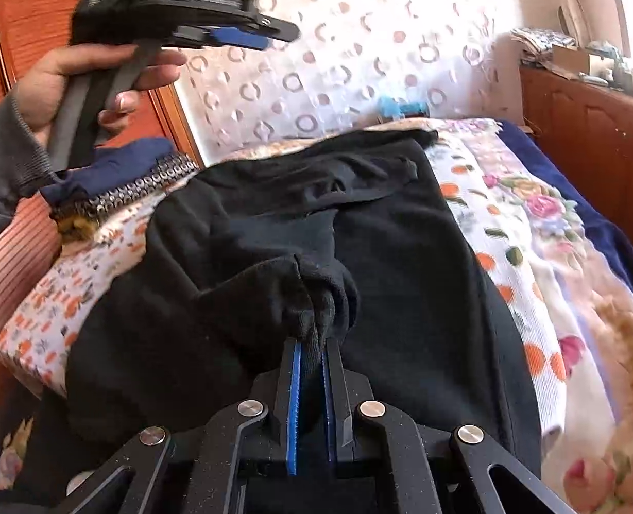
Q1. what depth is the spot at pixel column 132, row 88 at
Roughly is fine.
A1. 0.19 m.

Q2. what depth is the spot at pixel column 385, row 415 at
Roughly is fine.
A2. 0.08 m.

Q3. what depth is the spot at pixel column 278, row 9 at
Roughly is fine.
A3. 1.61 m.

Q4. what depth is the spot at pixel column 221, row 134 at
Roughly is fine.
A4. 2.25 m.

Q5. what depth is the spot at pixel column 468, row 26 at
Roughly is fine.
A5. 1.44 m.

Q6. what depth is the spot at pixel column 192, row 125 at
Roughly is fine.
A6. 2.24 m.

